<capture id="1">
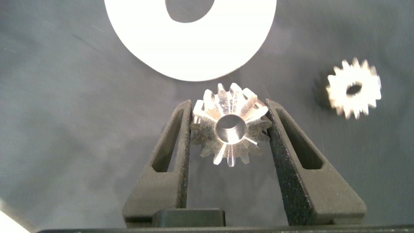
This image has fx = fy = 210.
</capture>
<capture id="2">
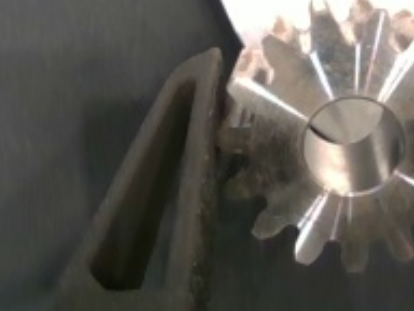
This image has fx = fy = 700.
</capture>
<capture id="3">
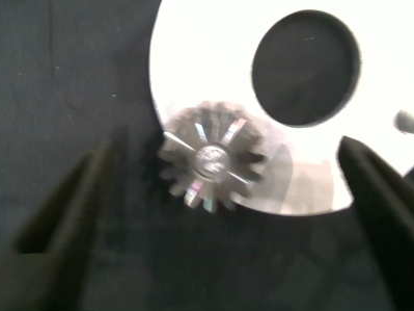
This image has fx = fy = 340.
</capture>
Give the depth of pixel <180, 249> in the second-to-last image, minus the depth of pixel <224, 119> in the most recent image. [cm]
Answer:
-5.0 cm
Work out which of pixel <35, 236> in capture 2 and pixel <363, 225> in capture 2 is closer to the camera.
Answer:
Pixel <363, 225> in capture 2
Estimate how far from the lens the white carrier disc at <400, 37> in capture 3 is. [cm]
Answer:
14.5 cm
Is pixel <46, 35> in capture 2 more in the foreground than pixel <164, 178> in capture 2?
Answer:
No
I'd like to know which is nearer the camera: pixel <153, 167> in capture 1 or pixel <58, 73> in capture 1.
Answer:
Pixel <153, 167> in capture 1
